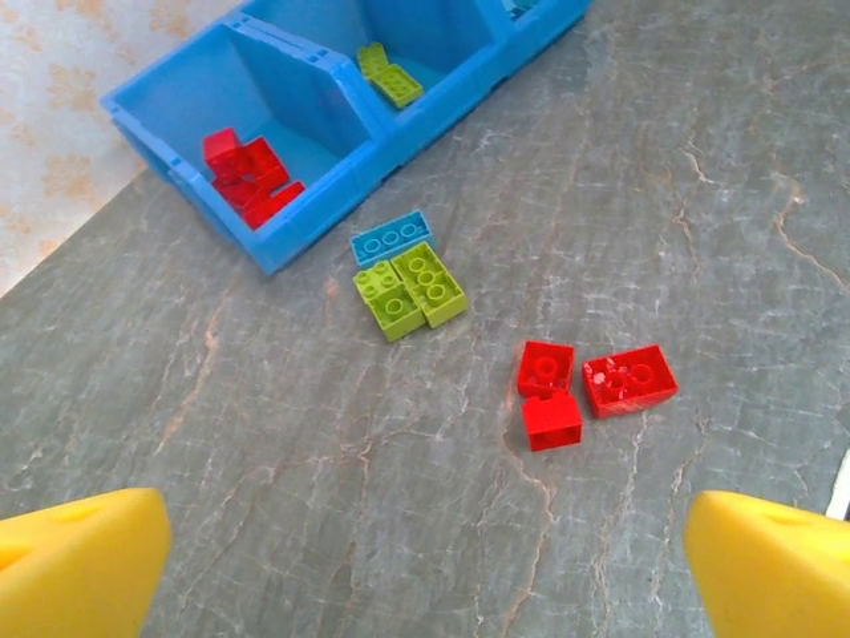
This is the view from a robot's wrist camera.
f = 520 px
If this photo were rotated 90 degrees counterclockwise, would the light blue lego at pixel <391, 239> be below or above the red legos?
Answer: below
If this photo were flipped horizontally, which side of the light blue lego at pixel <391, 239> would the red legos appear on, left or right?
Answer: left
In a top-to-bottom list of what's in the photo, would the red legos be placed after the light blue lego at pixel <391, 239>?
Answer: yes
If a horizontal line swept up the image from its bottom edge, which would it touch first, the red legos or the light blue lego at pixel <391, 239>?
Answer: the red legos
